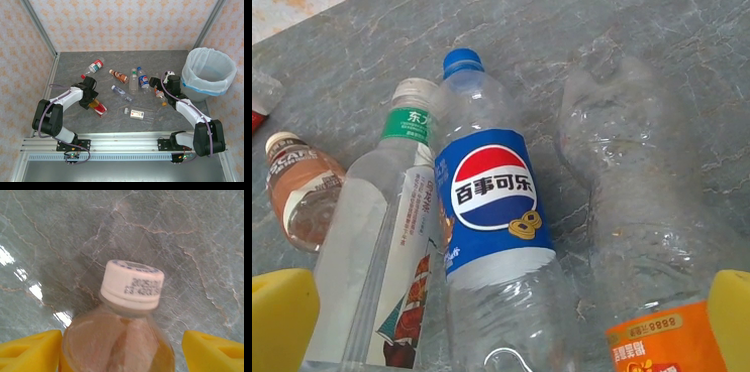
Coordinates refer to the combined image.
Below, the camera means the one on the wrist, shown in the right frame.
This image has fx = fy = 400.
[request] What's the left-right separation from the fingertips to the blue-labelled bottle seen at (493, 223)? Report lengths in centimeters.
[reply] Something like 1 centimeter to the left.
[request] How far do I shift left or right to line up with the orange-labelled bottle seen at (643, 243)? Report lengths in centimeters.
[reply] Roughly 6 centimeters to the right for the orange-labelled bottle seen at (643, 243).
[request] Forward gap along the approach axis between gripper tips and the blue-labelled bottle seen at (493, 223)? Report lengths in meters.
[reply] Estimated 0.10 meters.
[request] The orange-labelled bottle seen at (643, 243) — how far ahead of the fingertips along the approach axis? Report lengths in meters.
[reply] Roughly 0.07 meters ahead of the tips.
